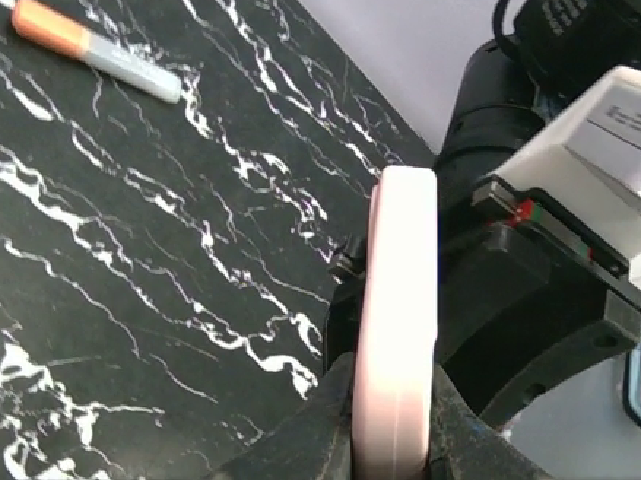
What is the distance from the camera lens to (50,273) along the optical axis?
0.398 m

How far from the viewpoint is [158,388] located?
407 millimetres

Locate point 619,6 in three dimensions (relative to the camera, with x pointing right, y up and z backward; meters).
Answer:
(0.098, 0.077, -0.202)

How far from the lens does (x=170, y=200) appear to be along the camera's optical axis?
47.8 cm

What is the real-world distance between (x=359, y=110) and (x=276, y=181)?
181 mm

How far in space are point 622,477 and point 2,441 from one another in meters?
0.742

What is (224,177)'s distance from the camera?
522 millimetres

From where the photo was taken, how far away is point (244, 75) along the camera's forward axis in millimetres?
593

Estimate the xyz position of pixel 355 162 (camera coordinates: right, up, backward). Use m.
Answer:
(0.037, 0.077, -0.648)

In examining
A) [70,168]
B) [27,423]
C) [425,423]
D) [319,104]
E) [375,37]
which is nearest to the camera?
[425,423]

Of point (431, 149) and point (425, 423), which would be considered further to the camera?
point (431, 149)

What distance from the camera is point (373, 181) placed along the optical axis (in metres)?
0.653

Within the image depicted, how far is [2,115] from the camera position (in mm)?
425

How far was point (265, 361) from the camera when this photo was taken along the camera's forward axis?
46.8 cm

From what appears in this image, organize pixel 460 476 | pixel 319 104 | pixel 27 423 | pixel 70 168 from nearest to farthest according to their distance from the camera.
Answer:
pixel 460 476 < pixel 27 423 < pixel 70 168 < pixel 319 104

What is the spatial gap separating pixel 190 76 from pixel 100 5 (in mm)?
81

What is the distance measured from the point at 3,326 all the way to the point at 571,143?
1.060 feet

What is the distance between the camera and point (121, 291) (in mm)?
422

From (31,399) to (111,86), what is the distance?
0.238 m

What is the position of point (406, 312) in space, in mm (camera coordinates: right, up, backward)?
(15, -12, -106)

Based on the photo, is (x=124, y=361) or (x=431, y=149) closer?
(x=124, y=361)

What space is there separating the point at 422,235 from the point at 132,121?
1.339 feet

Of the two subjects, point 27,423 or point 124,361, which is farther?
point 124,361
